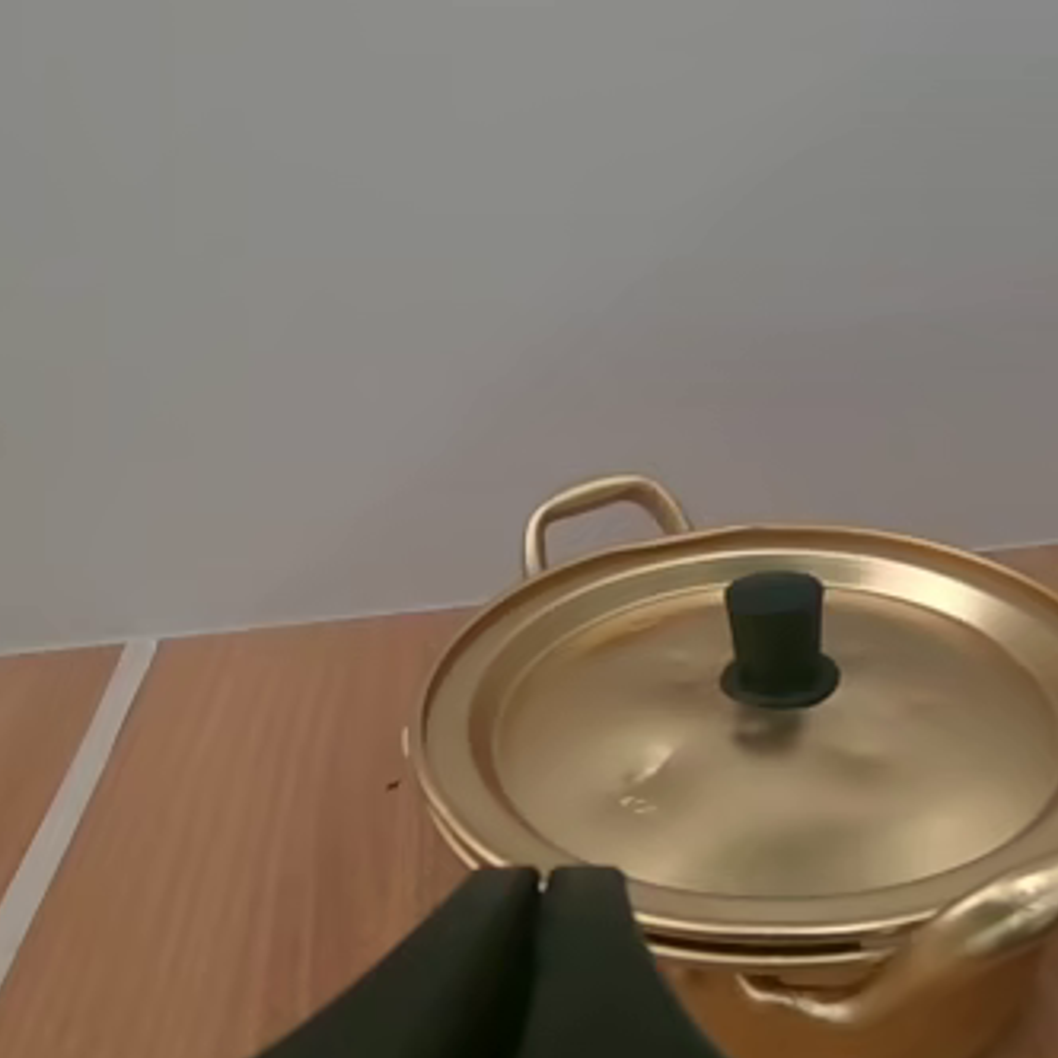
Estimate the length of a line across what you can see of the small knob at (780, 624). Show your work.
Physical size ≈ 3.1 cm
Endpoints: (780, 572), (780, 709)
Size in pixels = 709 - 572 = 137 px
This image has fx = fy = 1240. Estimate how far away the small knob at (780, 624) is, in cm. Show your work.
Distance from the camera = focal length · physical size / size in pixels = 1240 · 3.1 / 137 = 28.1 cm
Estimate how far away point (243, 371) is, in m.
0.44
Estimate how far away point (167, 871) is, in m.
0.36
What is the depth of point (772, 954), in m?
0.22
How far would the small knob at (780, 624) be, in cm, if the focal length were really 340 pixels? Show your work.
Distance from the camera = focal length · physical size / size in pixels = 340 · 3.1 / 137 = 7.7 cm
